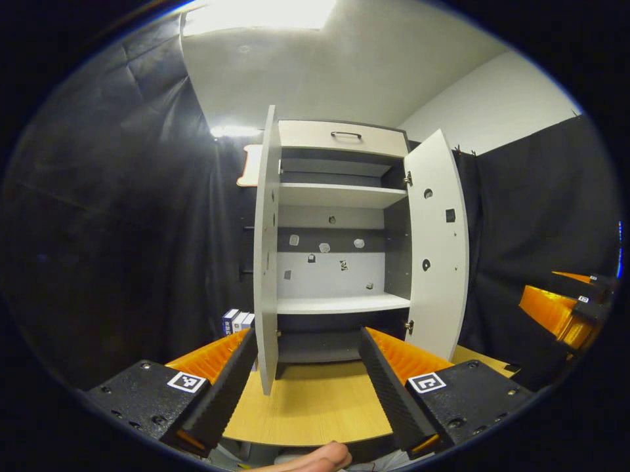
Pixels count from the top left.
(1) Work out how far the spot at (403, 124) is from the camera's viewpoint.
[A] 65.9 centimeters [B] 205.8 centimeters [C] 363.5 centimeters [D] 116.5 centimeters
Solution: [B]
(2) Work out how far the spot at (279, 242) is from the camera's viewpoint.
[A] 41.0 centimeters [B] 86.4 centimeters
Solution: [B]
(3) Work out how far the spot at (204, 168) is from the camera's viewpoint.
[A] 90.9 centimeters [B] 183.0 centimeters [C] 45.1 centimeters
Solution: [A]
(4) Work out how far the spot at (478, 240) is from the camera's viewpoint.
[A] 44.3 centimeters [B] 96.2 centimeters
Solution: [B]
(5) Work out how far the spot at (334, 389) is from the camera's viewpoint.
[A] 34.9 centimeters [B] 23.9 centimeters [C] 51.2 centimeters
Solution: [C]
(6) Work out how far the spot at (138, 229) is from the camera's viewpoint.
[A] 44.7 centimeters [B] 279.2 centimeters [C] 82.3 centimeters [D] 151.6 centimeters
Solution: [A]
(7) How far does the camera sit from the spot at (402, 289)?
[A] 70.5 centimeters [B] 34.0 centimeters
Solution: [A]
